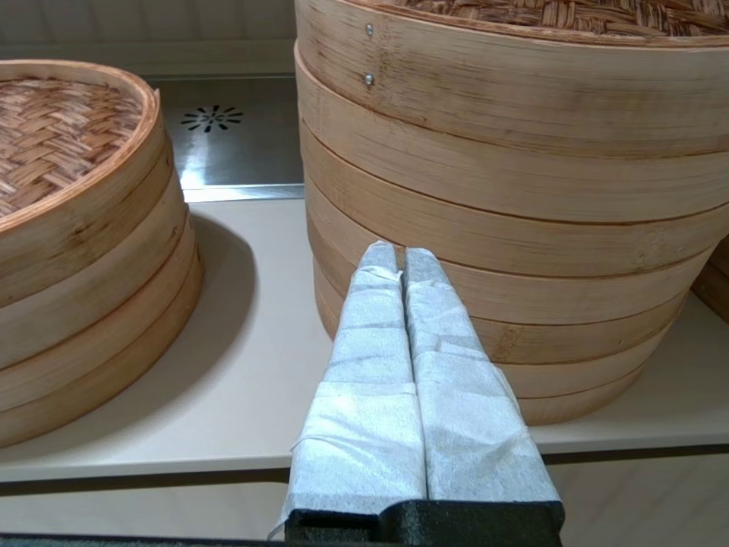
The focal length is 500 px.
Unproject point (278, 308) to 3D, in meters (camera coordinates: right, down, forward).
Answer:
(-0.067, 0.027, 0.383)

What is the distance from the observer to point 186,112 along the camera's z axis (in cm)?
65.0

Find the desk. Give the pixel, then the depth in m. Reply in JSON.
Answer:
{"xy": [249, 381], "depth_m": 0.333}

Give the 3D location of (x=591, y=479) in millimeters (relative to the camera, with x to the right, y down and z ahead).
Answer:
(155, 141, 335)

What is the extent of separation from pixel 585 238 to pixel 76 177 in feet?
0.888

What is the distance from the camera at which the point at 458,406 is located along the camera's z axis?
81 millimetres

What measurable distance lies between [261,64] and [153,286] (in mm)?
574

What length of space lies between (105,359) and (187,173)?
298 millimetres

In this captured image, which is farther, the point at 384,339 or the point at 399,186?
the point at 399,186

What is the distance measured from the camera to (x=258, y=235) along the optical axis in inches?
17.78

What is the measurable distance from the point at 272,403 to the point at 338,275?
97mm

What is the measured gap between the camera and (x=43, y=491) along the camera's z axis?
289mm

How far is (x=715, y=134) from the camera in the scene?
0.620 feet

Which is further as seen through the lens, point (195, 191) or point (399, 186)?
point (195, 191)

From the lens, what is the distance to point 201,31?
0.768 metres

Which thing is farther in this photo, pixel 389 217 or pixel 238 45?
pixel 238 45

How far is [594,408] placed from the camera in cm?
32.1

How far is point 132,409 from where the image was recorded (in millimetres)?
314
